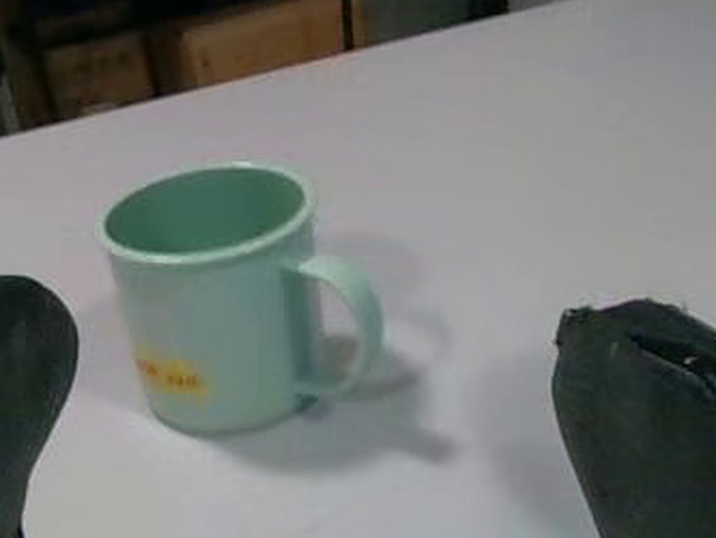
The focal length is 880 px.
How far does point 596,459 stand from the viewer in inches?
3.68

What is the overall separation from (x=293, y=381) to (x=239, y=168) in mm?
90

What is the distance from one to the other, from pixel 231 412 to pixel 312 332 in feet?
0.143

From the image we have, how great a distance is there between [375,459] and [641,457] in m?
0.243

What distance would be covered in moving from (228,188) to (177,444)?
107mm

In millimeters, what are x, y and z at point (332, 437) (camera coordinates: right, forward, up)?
(-10, 335, -64)

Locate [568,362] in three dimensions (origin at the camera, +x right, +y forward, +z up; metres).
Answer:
(0.023, 0.102, -0.010)

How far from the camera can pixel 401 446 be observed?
32.7cm

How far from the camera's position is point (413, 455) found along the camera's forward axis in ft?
1.062

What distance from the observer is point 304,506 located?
30.4 cm

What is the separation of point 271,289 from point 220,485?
0.073 metres

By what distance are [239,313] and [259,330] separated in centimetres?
1.1

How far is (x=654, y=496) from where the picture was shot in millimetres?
83

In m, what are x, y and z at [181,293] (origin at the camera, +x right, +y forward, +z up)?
(-0.062, 0.304, -0.009)

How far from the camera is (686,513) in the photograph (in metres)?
0.078

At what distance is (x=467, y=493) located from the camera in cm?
30.5

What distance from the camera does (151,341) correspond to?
0.320 m

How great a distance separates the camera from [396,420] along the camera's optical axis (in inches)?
13.42
